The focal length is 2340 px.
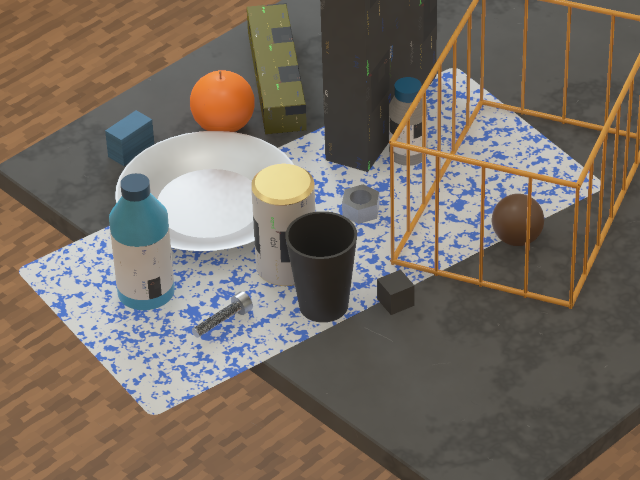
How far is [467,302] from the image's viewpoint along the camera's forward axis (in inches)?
97.40

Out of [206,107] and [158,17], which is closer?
[206,107]

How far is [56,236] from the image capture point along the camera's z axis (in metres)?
3.669

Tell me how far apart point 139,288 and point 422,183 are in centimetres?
34.0

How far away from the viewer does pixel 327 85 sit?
2.581 meters

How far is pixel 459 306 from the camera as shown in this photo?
8.103ft

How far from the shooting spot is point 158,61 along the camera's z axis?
4.003 meters

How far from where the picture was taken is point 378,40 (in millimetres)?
2552

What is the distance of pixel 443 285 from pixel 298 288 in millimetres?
165

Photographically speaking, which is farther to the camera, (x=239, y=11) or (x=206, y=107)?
(x=239, y=11)

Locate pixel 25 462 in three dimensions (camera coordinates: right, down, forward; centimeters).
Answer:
(-41.6, 31.4, 330.8)

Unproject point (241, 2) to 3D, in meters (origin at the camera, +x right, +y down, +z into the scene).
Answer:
(-0.138, -0.418, 4.125)

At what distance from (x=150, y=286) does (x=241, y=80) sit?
32.7 centimetres

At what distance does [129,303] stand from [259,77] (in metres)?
0.371

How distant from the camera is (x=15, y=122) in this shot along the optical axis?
153.05 inches

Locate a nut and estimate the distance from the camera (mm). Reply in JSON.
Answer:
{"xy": [360, 204], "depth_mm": 2566}

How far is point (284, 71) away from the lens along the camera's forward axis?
107.04 inches

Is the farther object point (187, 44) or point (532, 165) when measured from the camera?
point (187, 44)
